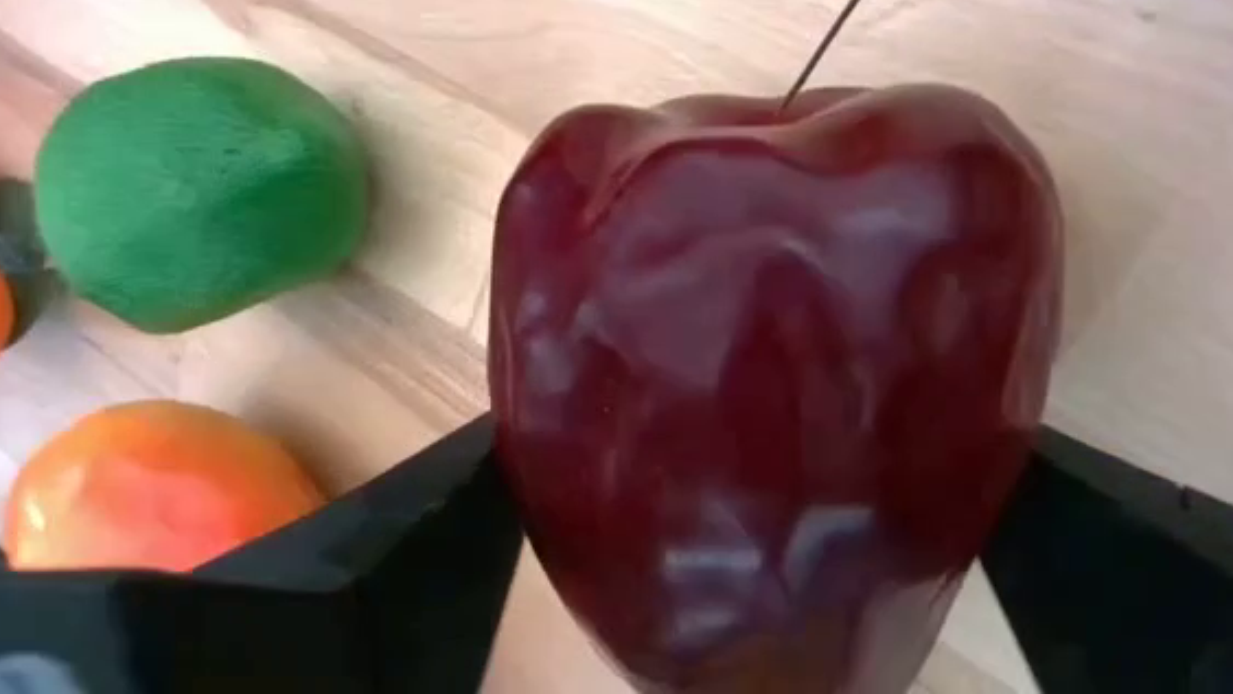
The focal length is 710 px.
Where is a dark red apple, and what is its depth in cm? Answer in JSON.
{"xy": [776, 285], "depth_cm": 5.9}
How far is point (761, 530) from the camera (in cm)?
6.3
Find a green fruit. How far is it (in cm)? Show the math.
Location: (200, 158)
Edge pixels: (45, 237), (354, 134)
Apparent size = sqrt((354 - 45)**2 + (237 - 134)**2) = 326 px
True size ~ 5.7 cm
Distance = focal length * true size / apparent size = 710 * 5.7 / 326 = 12.4 cm
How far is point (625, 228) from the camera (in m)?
0.063
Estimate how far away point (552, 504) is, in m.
0.072
